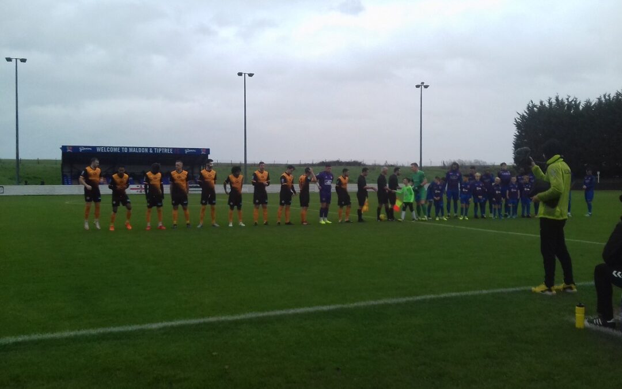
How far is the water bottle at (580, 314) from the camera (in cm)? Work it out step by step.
Edges: (579, 303), (579, 328)
Real span: about 24.8 cm
Span in the image = 328 - 303 = 25 px
Focal length: about 550 px
Distance from the camera = focal length * real span / span in the image = 550 * 24.8 / 25 = 545.6 cm
